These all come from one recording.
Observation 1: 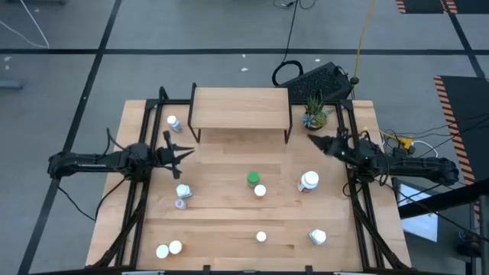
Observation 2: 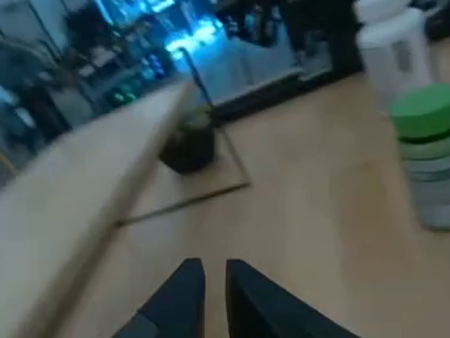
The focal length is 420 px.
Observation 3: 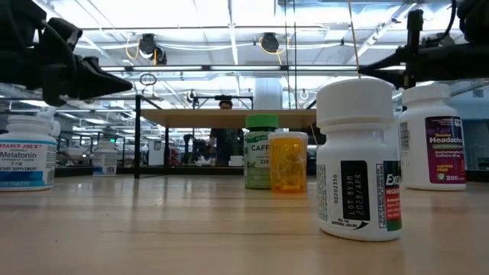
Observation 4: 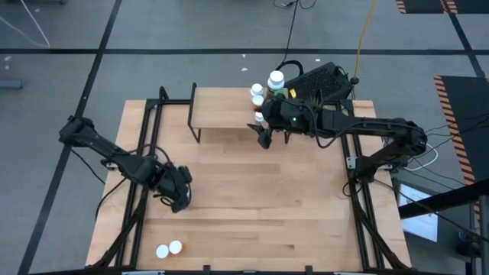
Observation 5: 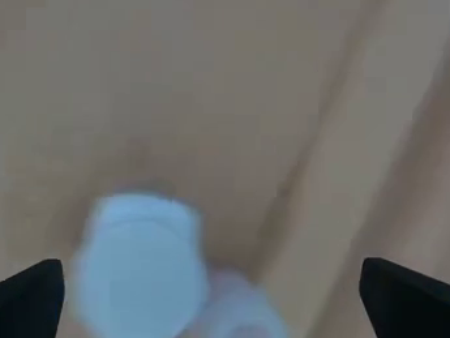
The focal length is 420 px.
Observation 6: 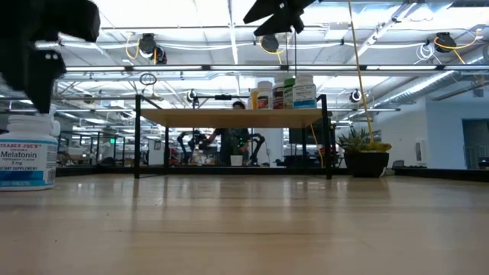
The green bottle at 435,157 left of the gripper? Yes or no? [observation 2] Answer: no
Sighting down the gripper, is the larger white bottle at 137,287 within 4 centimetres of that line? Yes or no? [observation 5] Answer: yes
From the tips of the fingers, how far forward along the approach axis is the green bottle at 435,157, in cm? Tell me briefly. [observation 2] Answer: About 17.2 centimetres, forward only.
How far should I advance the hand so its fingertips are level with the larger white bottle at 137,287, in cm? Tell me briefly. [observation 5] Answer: Looks like 0.9 centimetres.
